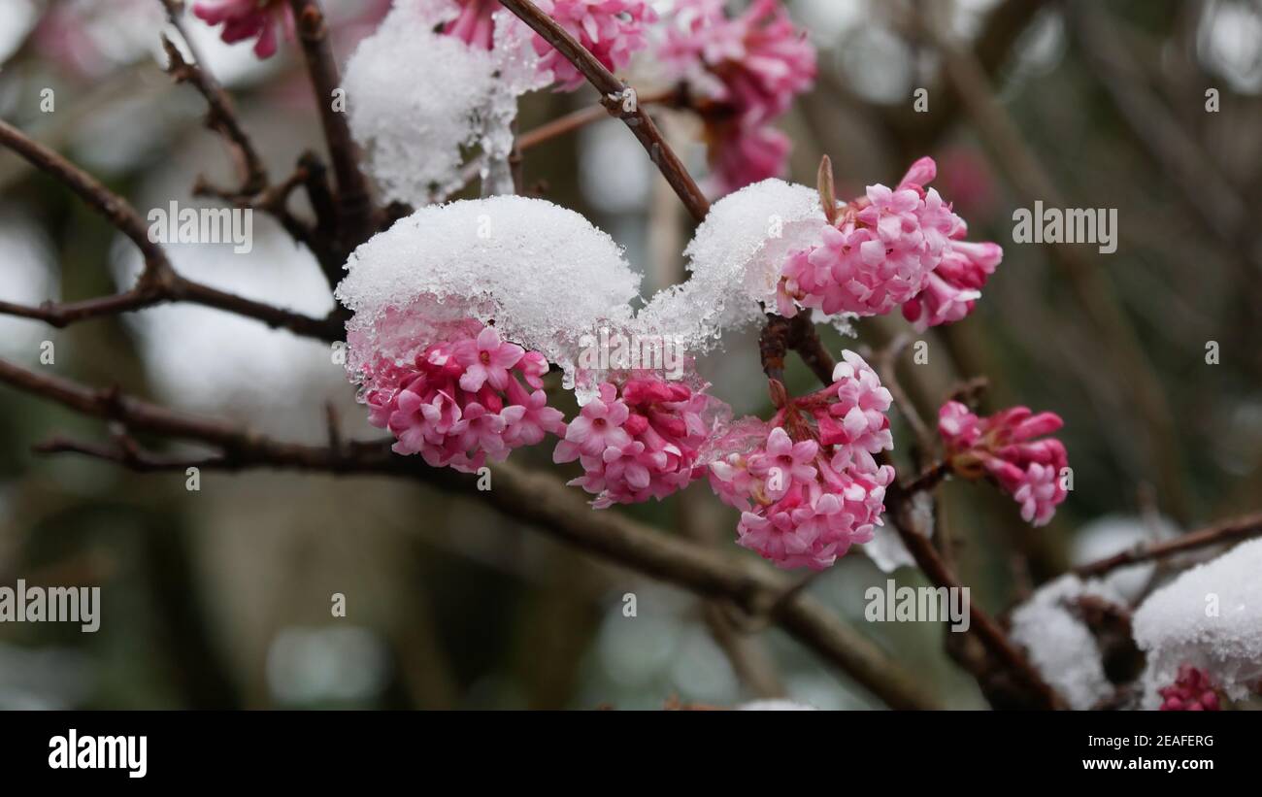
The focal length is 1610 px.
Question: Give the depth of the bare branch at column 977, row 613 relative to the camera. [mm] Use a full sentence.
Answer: The camera sees the bare branch at column 977, row 613 at a depth of 429 mm.

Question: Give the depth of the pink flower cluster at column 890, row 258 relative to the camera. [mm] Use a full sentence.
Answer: The camera sees the pink flower cluster at column 890, row 258 at a depth of 351 mm.

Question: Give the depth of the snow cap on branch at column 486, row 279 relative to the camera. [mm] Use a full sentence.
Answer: The camera sees the snow cap on branch at column 486, row 279 at a depth of 365 mm.

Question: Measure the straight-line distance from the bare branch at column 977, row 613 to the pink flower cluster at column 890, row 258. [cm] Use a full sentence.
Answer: The actual distance between the bare branch at column 977, row 613 and the pink flower cluster at column 890, row 258 is close to 12.2 cm.

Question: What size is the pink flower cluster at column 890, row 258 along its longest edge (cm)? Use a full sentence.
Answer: The real-world length of the pink flower cluster at column 890, row 258 comes to approximately 4.8 cm.

